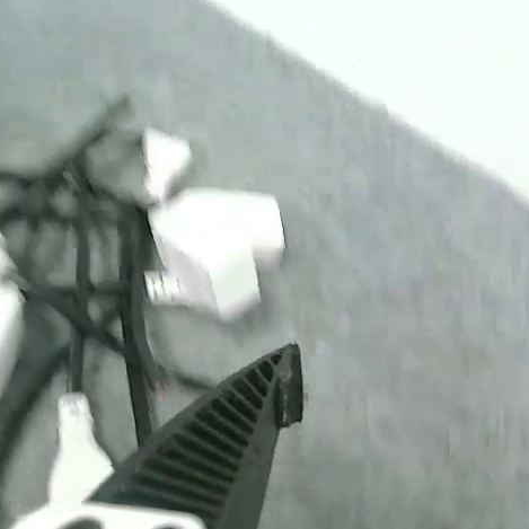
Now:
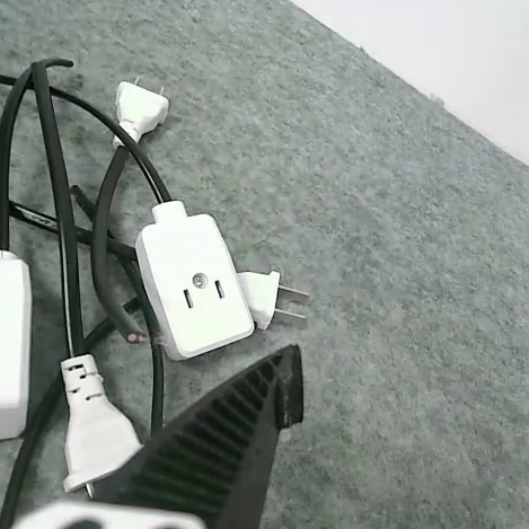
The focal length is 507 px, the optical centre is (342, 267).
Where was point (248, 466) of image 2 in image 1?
on the gripper
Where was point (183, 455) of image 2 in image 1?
on the gripper
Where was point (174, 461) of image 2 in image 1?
on the gripper
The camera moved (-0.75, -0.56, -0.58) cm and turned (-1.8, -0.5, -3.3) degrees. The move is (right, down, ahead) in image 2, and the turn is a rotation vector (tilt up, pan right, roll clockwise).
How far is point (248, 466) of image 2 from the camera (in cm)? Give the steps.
Match in image 1: it moves with the camera, so can't triangulate
Depth by eye ≈ 9.4 cm
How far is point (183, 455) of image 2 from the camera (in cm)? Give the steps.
Match in image 1: it moves with the camera, so can't triangulate
Depth by eye ≈ 8.8 cm
